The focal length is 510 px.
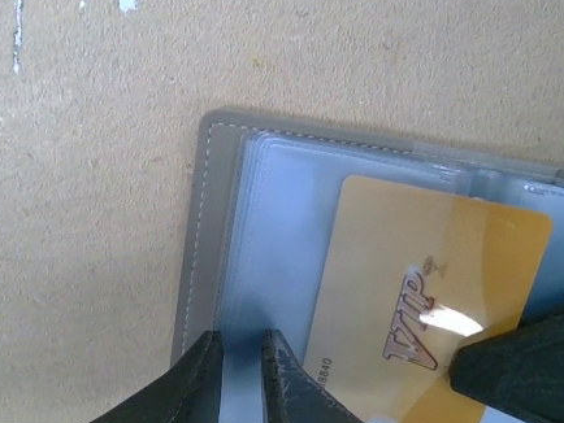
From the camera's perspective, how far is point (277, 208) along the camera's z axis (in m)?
0.142

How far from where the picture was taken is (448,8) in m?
0.143

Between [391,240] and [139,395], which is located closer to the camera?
[139,395]

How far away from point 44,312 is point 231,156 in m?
0.073

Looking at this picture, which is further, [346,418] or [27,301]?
[27,301]

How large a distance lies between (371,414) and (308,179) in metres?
0.079

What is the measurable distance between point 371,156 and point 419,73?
27 mm

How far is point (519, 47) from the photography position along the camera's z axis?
14.8 centimetres

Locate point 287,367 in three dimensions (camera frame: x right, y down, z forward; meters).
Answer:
(0.001, 0.034, 0.106)

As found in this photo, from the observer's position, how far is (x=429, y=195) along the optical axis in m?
0.143

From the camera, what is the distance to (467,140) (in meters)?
0.152

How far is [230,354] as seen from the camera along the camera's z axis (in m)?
0.151

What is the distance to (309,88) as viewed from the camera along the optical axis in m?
0.142

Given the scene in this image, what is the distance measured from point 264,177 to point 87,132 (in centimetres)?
4.9

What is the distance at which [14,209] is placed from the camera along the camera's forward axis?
139mm

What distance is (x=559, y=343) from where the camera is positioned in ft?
0.411

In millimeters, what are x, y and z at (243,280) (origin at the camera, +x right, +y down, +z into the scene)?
(-11, 20, 147)

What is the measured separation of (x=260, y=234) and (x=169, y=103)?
0.043 meters

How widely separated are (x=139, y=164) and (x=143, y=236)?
2.1cm

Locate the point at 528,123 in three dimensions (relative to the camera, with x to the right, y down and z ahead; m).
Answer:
(0.073, -0.026, 0.153)
